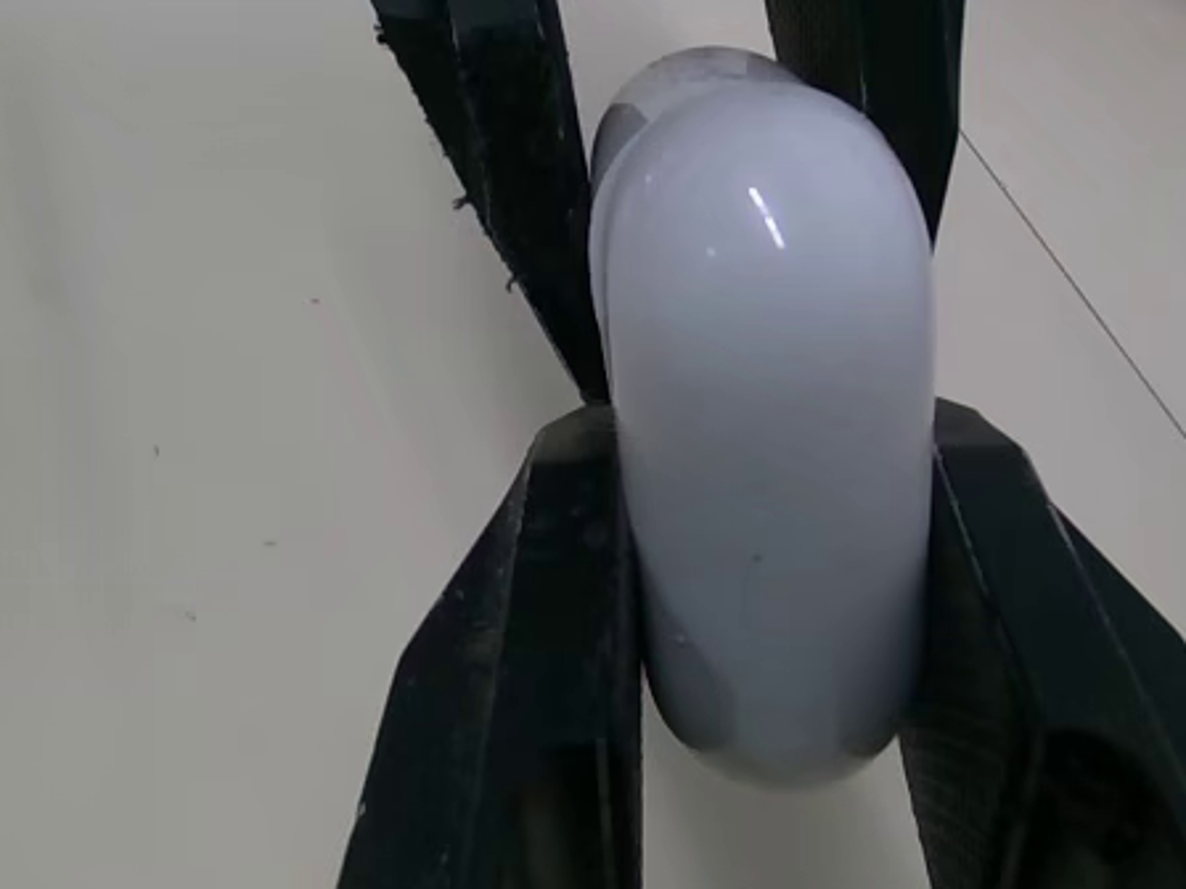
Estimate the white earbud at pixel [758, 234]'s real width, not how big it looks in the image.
about 2.1 centimeters
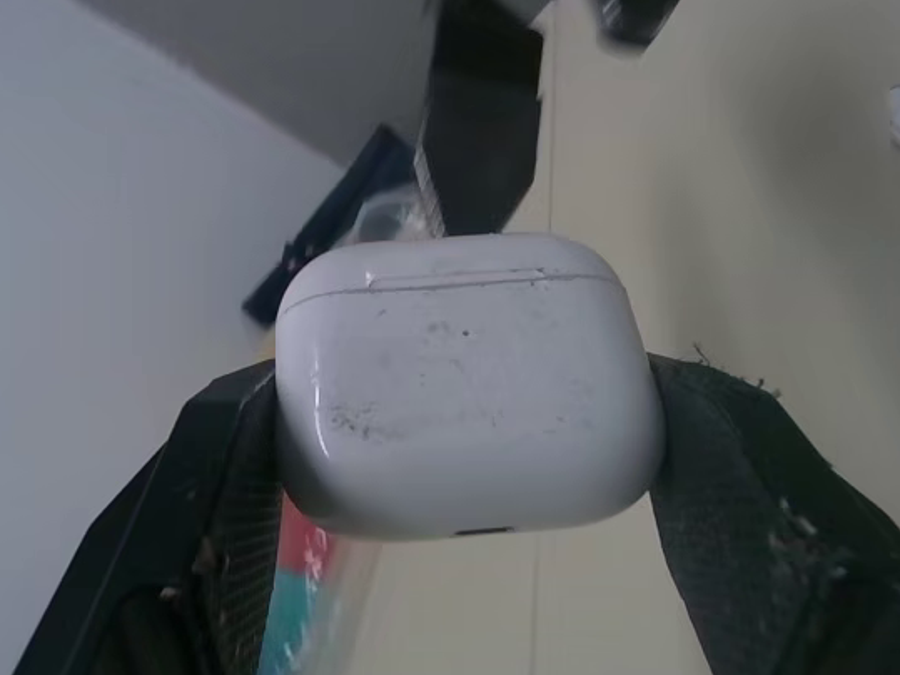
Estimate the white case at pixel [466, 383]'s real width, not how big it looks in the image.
about 5.0 centimeters
